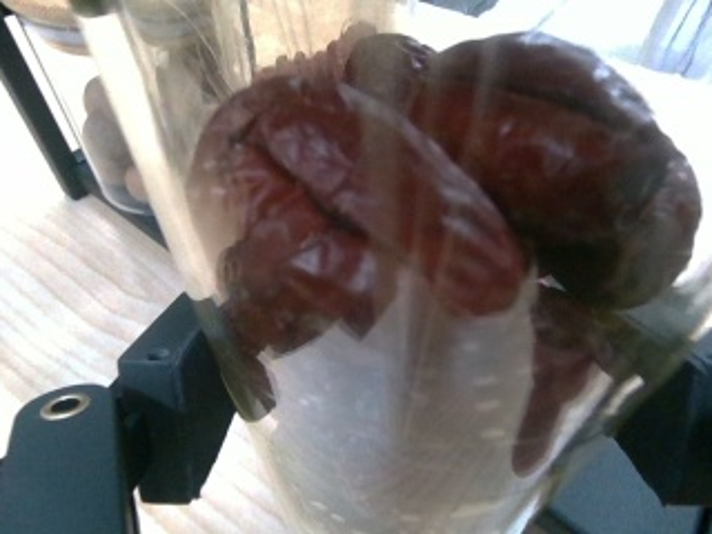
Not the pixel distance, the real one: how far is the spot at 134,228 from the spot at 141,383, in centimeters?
17.2 cm
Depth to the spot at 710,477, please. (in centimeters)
7.0 cm
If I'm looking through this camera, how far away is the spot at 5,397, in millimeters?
166 mm
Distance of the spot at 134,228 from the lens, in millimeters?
221 mm
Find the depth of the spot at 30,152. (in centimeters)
25.7 cm
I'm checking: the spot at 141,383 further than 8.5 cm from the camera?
Nope
